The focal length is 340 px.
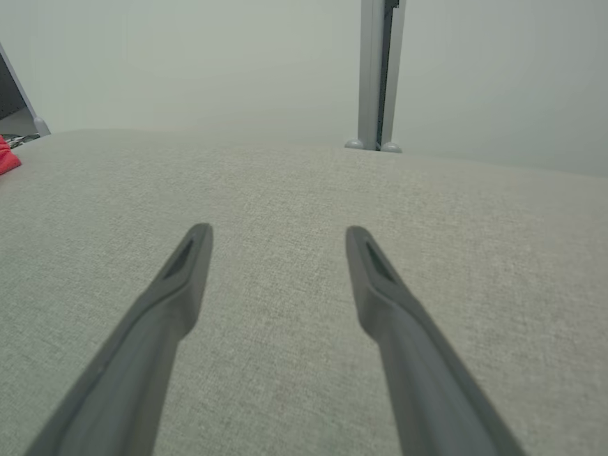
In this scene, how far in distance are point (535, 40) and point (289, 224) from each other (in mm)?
478

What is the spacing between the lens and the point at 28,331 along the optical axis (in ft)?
0.65

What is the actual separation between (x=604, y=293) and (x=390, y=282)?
190mm

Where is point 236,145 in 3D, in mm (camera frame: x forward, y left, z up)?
(422, 86, 105)

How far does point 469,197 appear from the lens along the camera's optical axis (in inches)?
11.22

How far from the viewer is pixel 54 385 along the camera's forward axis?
173 millimetres

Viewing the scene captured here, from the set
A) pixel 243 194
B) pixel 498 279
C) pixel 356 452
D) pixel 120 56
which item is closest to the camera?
pixel 356 452

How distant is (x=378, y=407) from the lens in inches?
6.16

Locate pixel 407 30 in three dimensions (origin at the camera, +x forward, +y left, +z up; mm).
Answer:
(523, -161, 309)

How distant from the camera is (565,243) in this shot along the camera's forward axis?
235mm

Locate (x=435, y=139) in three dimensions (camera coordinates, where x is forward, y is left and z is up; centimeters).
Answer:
(61.1, -23.4, 15.9)

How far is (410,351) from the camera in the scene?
72 mm

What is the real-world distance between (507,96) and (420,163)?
11.87 inches

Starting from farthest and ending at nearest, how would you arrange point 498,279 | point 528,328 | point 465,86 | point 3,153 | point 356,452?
point 465,86 > point 3,153 > point 498,279 > point 528,328 > point 356,452

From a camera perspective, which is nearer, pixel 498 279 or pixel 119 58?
pixel 498 279

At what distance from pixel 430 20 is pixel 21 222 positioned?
586mm

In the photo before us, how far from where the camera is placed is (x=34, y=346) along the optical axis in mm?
191

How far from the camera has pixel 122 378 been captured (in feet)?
0.20

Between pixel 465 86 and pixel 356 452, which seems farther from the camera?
pixel 465 86

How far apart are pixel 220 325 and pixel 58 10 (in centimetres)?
89.8

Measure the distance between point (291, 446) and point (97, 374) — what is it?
114 millimetres

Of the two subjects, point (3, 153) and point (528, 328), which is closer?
point (528, 328)

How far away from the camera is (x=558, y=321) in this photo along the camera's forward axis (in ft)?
0.61
